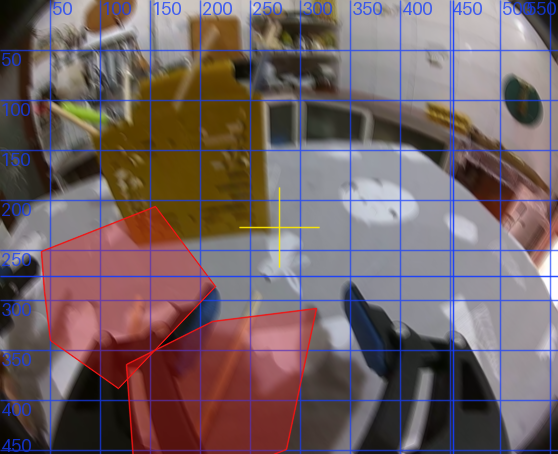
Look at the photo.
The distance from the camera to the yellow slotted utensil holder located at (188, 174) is 0.16 m.
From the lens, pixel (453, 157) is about 0.74 m away.
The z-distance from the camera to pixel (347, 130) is 1.17 m.
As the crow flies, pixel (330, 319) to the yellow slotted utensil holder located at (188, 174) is 0.16 m.
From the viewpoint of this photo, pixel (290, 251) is 0.19 m away.
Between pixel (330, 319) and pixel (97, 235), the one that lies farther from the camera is pixel (97, 235).
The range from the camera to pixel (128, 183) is 0.15 m.
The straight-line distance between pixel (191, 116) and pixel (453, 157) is 1.12 m.
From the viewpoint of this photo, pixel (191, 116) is 0.13 m away.
